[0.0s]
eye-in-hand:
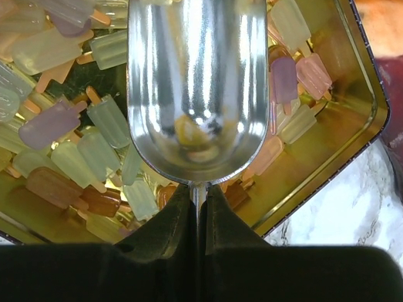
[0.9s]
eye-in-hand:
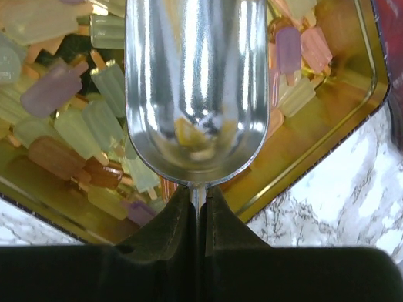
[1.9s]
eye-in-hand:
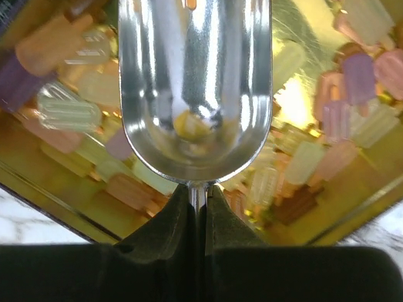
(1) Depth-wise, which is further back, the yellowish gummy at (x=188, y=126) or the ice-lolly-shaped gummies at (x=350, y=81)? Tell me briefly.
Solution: Farther: the ice-lolly-shaped gummies
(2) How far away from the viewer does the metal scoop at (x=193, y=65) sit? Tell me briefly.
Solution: Roughly 122 millimeters from the viewpoint.
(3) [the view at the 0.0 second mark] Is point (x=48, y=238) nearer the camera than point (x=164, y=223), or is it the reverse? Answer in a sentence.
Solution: Point (x=164, y=223) is closer.
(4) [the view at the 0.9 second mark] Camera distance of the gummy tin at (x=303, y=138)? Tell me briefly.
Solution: Depth: 188 millimeters.
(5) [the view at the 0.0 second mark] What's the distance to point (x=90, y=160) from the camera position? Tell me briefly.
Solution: 165 millimeters, roughly.
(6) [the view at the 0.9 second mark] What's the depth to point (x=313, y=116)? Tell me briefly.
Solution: 193 millimeters or so.
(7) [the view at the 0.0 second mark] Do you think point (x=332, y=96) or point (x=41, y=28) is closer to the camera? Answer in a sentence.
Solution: Point (x=41, y=28) is in front.
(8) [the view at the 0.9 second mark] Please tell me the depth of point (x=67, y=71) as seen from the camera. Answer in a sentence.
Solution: The camera is 142 millimeters from point (x=67, y=71).
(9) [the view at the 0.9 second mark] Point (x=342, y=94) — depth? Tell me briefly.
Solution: Estimated at 185 millimeters.
